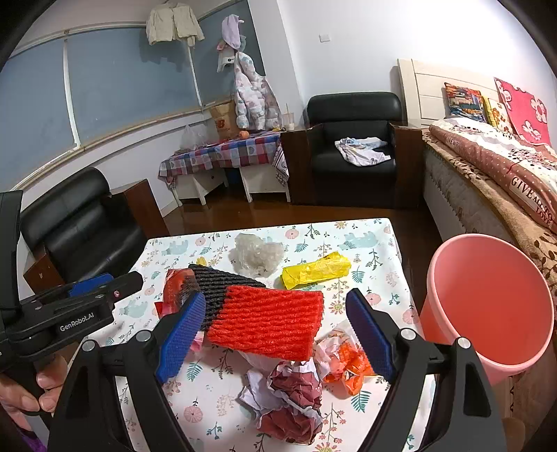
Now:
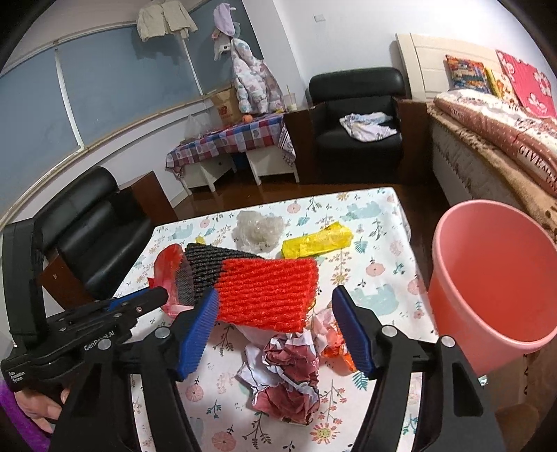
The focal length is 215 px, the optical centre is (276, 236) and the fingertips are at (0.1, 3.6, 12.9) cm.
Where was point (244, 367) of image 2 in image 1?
[246, 390]
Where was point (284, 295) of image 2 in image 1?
[292, 325]
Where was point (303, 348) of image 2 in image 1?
[308, 375]
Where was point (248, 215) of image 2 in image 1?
[247, 238]
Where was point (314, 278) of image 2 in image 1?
[321, 310]
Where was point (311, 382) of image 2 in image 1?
[314, 406]
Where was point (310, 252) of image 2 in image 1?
[309, 280]
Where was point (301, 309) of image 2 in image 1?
[309, 340]
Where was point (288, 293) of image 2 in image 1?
[296, 324]
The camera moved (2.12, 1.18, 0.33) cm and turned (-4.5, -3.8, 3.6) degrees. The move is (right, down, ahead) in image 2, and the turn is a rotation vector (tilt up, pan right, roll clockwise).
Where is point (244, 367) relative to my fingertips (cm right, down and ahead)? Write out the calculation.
In image 1: (246, 390)
Lens distortion: large, but it mostly cancels out here
Without the rotation = (246, 390) rotated by (4.5, 3.8, -3.6) degrees = (270, 366)
Parallax in x = 270 - 244 = 26 px
Pixels from centre = 270 - 276 = -6 px
Depth = (focal length * move right - pixels from centre * move ahead) / parallax = (215 * 2.12 - (-6) * 0.33) / 26 = (455.8 - (-1.98)) / 26 = 457.78 / 26 = 17.6 cm
Right of the camera ~ -3.1 cm
Down from the camera ~ 12.6 cm
Offset = (right, down, depth) - fingertips = (-3.1, 12.6, 17.6) - (0.1, 3.6, 12.9) = (-3.2, 9.0, 4.7) cm
Would the fingertips close on that exact spot? no
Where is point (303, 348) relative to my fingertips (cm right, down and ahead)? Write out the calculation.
In image 1: (308, 375)
Lens distortion: too large to triangulate
Estimated depth ~ 14.3 cm
Right of the camera ~ 2.0 cm
Down from the camera ~ 8.4 cm
Offset = (right, down, depth) - fingertips = (2.0, 8.4, 14.3) - (0.1, 3.6, 12.9) = (1.9, 4.8, 1.4) cm
Would the fingertips close on that exact spot? no
